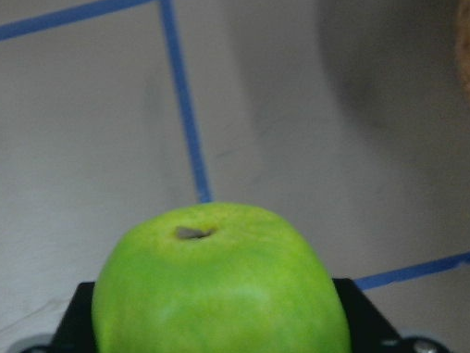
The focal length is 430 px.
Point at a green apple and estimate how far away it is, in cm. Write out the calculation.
Location: (209, 283)
Opposite edges: (96, 282), (332, 282)
Size in pixels = 332 − 96 = 236 px
Real size ≈ 8.2 cm
Distance = focal length × real size ÷ size in pixels = 430 × 8.2 ÷ 236 = 14.9 cm
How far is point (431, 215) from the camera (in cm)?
31.2
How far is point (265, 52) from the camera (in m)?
0.30
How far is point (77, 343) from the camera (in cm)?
11.9
